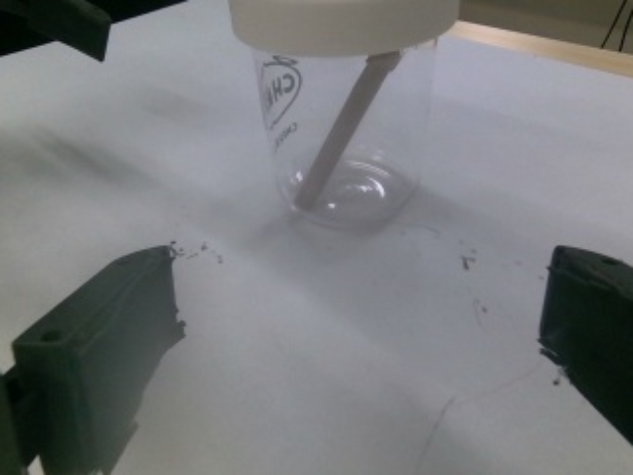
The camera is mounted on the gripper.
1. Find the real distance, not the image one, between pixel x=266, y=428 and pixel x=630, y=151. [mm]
About 240mm apart.
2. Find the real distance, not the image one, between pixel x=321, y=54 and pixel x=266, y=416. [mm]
About 117mm apart.
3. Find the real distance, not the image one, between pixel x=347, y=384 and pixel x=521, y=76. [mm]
About 274mm apart.
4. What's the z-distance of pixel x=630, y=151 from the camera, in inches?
The camera is 9.3in from pixel x=630, y=151.
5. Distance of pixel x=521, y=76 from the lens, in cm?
Around 31.2cm.
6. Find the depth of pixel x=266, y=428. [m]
It's roughly 0.138m from the lens.
